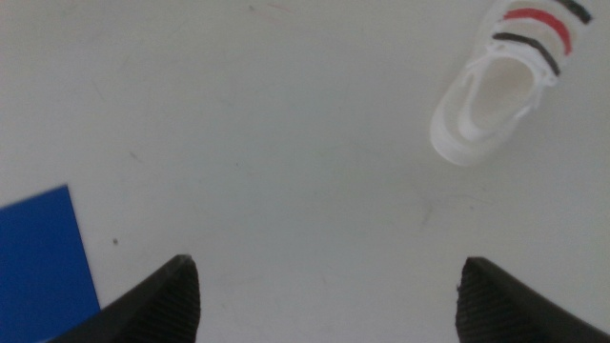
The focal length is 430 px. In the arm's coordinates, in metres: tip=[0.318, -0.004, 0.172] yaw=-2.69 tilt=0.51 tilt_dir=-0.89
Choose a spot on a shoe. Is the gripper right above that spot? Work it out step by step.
Shoe: at (503, 78)
Spot straight below the gripper: (345, 259)
Error right in the image ≈ 0.085 m
Error up in the image ≈ 0.097 m
Image right, in the arm's axes = (cos(yaw), sin(yaw)) = (cos(-2.69), sin(-2.69)) = (-0.900, -0.436)
Image up, in the arm's axes = (-sin(yaw), cos(yaw)) = (0.436, -0.900)
Move = error right × image right + error up × image up = 0.085 × (-0.900, -0.436) + 0.097 × (0.436, -0.900) = (-0.034, -0.124) m
New position = tip + move = (0.318, -0.004) + (-0.034, -0.124) = (0.284, -0.128) m
Length of the move = √((-0.034)² + (-0.124)²) = 0.129 m
Lined up (within 0.02 m)? 0.129 ≥ 0.02, so no
